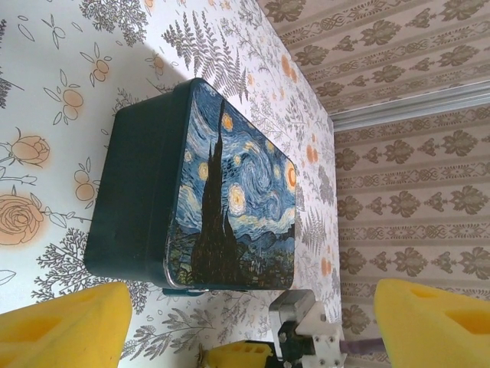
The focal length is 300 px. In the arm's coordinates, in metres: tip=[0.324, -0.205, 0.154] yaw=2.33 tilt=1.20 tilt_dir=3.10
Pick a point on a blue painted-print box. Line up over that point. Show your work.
Blue painted-print box: at (194, 211)
Where the gripper would land: (26, 283)
Offset right in the picture: about 0.046 m
Offset up in the picture: about 0.039 m
Picture right, in the arm's axes = (cos(yaw), sin(yaw)) = (cos(2.33), sin(2.33)) = (-0.688, 0.725)
Picture up, in the arm's axes = (-sin(yaw), cos(yaw)) = (-0.725, -0.688)
Move = offset right * picture right + offset up * picture up = 0.046 * (-0.688, 0.725) + 0.039 * (-0.725, -0.688) = (-0.060, 0.007) m
Goal = tip + move = (0.324, -0.205) + (-0.060, 0.007) = (0.264, -0.198) m
Length of the move = sqrt((-0.060)^2 + 0.007^2) = 0.060 m
Already lined up (within 0.02 m)? 0.060 >= 0.02, so no
